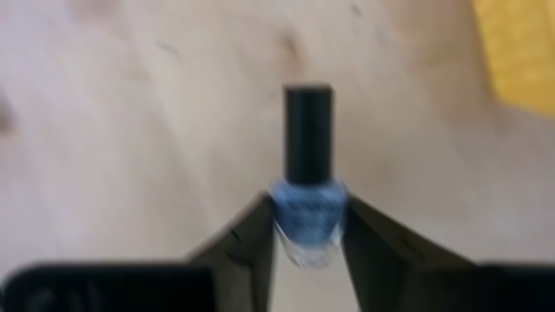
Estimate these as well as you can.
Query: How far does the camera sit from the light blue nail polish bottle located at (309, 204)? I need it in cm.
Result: 9.1 cm
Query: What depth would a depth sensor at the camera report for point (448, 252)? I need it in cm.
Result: 6.2 cm
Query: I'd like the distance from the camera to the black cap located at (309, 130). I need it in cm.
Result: 8.8 cm
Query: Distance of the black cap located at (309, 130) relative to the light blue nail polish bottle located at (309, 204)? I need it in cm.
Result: 2.4 cm
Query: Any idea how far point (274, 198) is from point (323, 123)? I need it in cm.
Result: 3.0 cm
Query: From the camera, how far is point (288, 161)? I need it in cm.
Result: 9.5 cm
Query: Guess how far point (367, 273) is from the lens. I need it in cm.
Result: 7.6 cm
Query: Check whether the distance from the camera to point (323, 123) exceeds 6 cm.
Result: yes
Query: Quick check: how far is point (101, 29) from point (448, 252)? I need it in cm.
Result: 18.2 cm
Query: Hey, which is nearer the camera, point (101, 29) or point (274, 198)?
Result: point (274, 198)
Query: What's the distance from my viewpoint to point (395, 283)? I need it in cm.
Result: 6.1 cm
